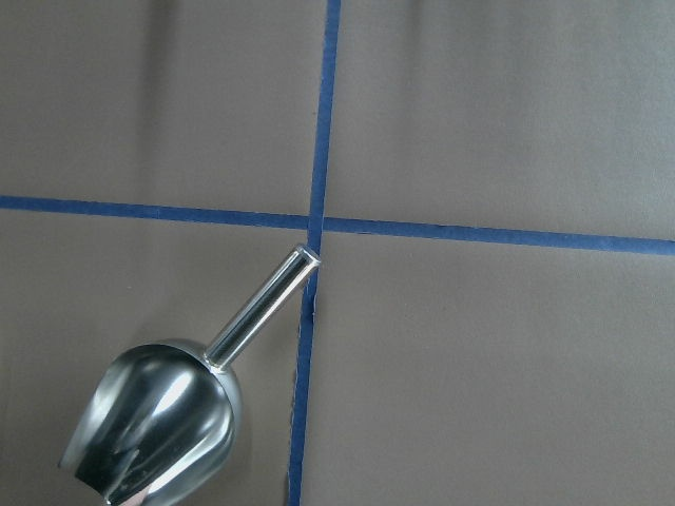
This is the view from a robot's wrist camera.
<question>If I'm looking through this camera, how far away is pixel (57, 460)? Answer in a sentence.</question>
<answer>The image puts pixel (57, 460) at a depth of 360 mm.</answer>
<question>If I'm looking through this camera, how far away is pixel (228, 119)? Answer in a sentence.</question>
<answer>The image puts pixel (228, 119) at a depth of 360 mm.</answer>
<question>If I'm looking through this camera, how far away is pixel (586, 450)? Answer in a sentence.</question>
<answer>The image puts pixel (586, 450) at a depth of 334 mm.</answer>
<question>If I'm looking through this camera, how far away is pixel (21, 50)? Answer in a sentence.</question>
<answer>The image puts pixel (21, 50) at a depth of 374 mm.</answer>
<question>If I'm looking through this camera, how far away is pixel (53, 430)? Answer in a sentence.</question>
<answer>The image puts pixel (53, 430) at a depth of 361 mm.</answer>
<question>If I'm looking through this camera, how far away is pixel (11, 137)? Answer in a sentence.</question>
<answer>The image puts pixel (11, 137) at a depth of 371 mm.</answer>
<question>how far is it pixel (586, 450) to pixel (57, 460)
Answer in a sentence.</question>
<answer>A string stretched from pixel (586, 450) to pixel (57, 460) would measure 380 mm.</answer>
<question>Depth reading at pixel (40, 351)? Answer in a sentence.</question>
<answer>The camera is separated from pixel (40, 351) by 364 mm.</answer>
